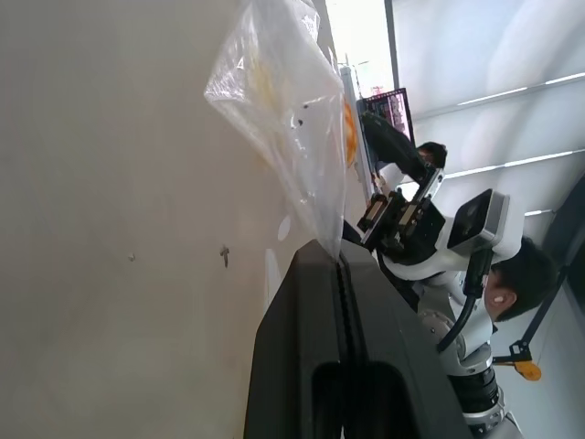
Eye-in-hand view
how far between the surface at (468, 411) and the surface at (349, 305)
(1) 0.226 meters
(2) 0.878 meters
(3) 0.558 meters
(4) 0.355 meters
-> 4
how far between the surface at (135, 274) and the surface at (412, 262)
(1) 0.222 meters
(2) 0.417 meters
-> 1
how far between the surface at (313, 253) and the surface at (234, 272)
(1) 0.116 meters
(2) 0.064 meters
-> 1
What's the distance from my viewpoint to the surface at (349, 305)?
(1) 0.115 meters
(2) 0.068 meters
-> 2
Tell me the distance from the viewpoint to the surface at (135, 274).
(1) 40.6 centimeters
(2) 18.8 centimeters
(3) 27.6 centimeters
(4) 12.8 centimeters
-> 4
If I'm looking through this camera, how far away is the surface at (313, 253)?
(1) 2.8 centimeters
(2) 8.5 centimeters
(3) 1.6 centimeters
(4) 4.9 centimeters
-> 2
